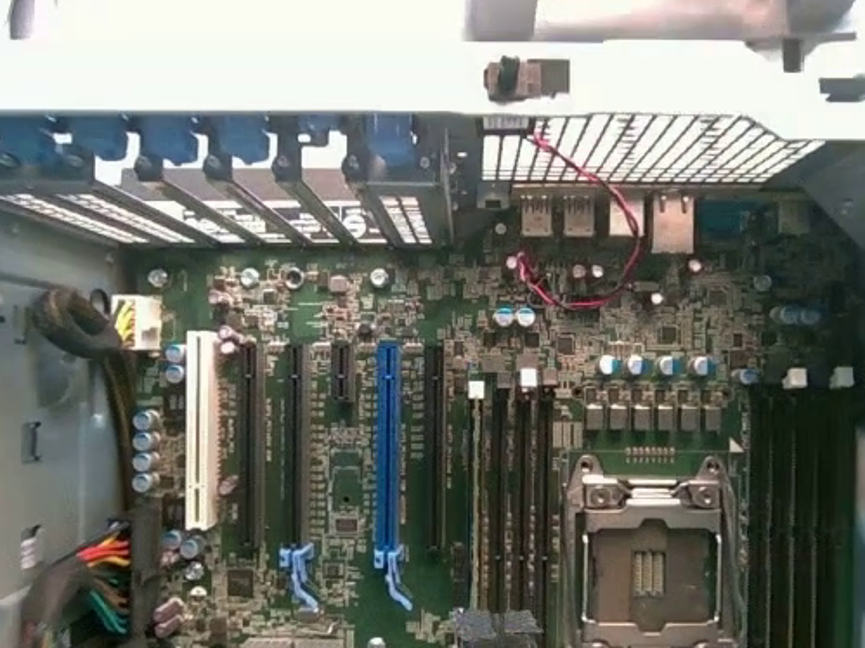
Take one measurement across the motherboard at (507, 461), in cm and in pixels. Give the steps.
Actual size: about 31.1 cm
Edge pixels: (136, 488), (832, 438)
Apparent size = sqrt((832 - 136)^2 + (488 - 438)^2) = 698 px
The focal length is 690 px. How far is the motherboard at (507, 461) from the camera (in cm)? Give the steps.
Distance = focal length * actual size / apparent size = 690 * 31.1 / 698 = 30.7 cm
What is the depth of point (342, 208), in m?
0.238
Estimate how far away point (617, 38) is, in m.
0.323
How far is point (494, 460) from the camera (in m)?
0.306
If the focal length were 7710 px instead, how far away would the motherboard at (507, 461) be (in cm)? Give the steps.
Distance = focal length * actual size / apparent size = 7710 * 31.1 / 698 = 343.5 cm
